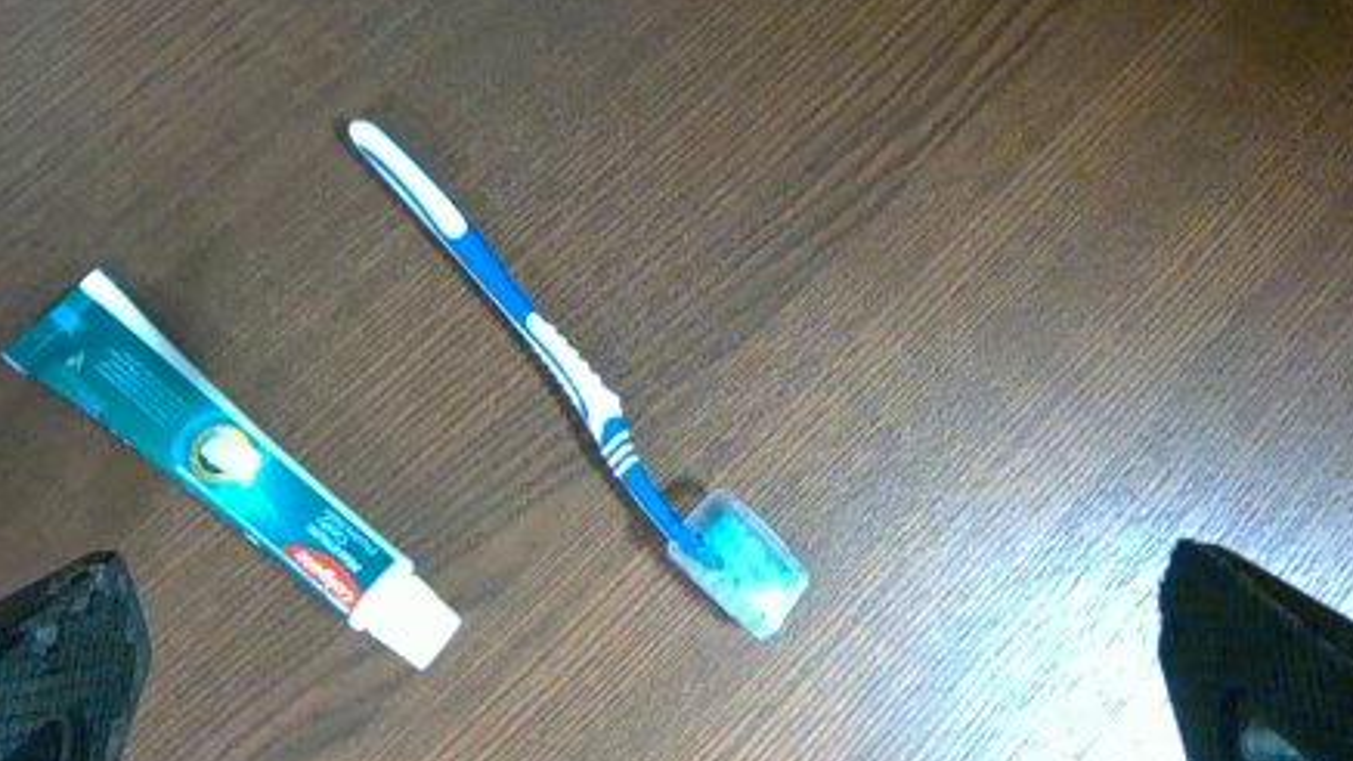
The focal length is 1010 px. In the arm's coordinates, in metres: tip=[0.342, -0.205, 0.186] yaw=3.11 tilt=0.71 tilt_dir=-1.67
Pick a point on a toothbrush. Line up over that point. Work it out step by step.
Toothbrush: at (726, 549)
Going straight down, the gripper lands at: (585, 553)
Gap right in the image ≈ 0.037 m
Gap up in the image ≈ 0.001 m
Image right, in the arm's axes = (cos(yaw), sin(yaw)) = (cos(3.11), sin(3.11)) = (-1.000, 0.032)
Image up, in the arm's axes = (-sin(yaw), cos(yaw)) = (-0.032, -1.000)
Move = gap right × image right + gap up × image up = 0.037 × (-1.000, 0.032) + 0.001 × (-0.032, -1.000) = (-0.037, 0.000) m
New position = tip + move = (0.342, -0.205) + (-0.037, 0.000) = (0.305, -0.205) m
Distance to move = √((-0.037)² + 0.000²) = 0.037 m
Lined up before moving (within 0.02 m)? 0.037 ≥ 0.02, so no
